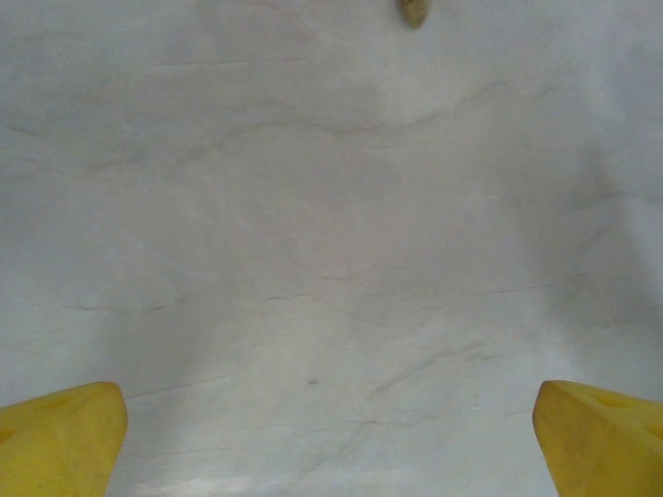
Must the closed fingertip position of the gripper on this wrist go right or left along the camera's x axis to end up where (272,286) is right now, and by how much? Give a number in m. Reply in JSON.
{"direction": "left", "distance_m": 0.035}

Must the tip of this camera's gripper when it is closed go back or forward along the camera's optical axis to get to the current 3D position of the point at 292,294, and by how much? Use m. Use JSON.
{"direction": "forward", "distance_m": 0.179}

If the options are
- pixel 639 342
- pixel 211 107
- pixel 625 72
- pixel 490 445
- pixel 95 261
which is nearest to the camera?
pixel 95 261

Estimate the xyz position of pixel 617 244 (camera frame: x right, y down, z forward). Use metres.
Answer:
(0.279, -0.005, 0.384)

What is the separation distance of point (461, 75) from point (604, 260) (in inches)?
8.57

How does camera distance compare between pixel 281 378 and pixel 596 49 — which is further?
pixel 596 49

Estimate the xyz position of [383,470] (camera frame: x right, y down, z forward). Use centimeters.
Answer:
(4.1, 15.5, 28.4)

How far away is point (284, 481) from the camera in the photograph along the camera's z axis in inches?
10.22

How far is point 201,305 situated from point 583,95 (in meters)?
0.394

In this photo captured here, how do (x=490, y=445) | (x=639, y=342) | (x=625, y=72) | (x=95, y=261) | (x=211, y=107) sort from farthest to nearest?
1. (x=625, y=72)
2. (x=639, y=342)
3. (x=490, y=445)
4. (x=211, y=107)
5. (x=95, y=261)

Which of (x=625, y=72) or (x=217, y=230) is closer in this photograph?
(x=217, y=230)

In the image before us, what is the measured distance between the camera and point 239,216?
0.264 metres

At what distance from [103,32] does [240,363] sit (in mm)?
220

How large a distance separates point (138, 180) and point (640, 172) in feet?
1.506

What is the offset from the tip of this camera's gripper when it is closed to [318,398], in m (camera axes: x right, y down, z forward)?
(-0.006, 0.064, 0.179)

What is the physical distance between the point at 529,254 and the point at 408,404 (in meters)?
0.165

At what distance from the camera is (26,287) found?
22.1 centimetres

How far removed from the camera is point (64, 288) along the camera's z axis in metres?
0.227

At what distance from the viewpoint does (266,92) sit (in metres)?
0.277

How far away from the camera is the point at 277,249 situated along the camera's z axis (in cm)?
27.1

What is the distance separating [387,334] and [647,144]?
351mm

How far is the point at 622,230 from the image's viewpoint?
38.7 cm

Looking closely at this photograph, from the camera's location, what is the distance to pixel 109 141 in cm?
24.1

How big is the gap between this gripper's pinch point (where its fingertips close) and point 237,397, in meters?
0.180

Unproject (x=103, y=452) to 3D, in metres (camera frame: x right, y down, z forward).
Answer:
(-0.047, 0.043, 0.085)

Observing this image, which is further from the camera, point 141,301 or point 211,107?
point 211,107

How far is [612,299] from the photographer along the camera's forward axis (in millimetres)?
375
